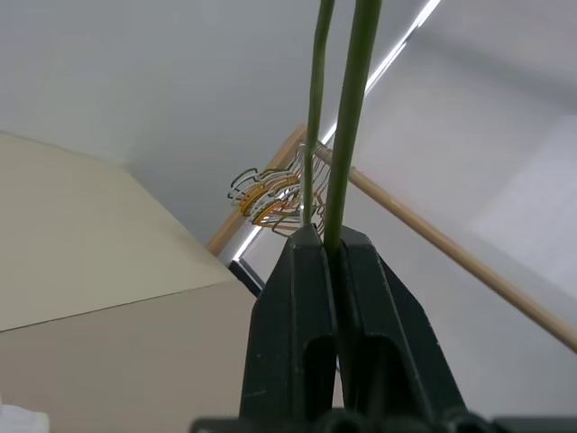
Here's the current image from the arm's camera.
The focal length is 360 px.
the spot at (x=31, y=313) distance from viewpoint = 308 millimetres
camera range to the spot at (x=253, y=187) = 664 millimetres
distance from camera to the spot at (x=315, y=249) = 76 millimetres
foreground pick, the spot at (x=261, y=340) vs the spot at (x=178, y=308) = The spot at (x=261, y=340)
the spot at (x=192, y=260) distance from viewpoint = 658 millimetres
